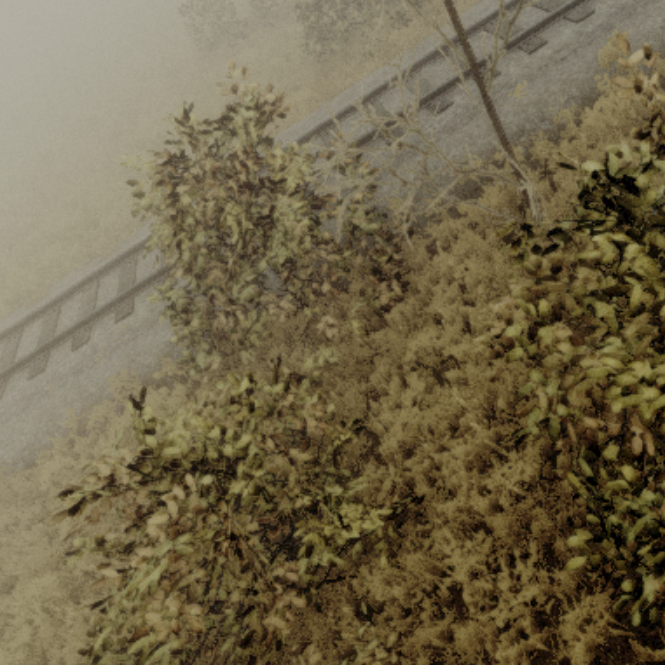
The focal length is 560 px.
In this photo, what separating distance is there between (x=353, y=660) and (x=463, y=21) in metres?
12.3

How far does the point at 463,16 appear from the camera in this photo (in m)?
12.2

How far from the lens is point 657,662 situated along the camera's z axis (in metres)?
4.46

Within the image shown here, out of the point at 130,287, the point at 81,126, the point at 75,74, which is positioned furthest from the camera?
the point at 75,74

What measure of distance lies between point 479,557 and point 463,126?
23.5 ft

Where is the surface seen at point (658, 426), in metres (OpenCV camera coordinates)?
(2.12, 0.61, 3.40)

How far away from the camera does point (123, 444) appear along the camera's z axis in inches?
376

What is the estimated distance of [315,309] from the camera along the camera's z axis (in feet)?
28.0

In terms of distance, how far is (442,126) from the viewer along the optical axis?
958 cm

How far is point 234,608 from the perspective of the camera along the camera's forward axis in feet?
22.7

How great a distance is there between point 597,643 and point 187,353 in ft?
20.2

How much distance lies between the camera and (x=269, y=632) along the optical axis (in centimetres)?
501

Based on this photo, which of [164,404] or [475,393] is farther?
[164,404]

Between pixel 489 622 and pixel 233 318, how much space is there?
521 cm

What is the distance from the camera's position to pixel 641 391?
3.37 m

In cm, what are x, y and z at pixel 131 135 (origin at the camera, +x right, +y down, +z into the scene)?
(-646, -664, 1915)

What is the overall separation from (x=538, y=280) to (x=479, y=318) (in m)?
2.41

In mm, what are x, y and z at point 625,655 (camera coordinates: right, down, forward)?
(2462, 2661, 4613)

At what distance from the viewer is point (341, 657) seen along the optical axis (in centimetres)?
589

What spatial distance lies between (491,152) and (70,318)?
9.13m

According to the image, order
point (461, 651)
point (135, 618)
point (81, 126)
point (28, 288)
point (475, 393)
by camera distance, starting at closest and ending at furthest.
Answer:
point (135, 618) → point (461, 651) → point (475, 393) → point (28, 288) → point (81, 126)

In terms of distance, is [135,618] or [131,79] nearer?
[135,618]
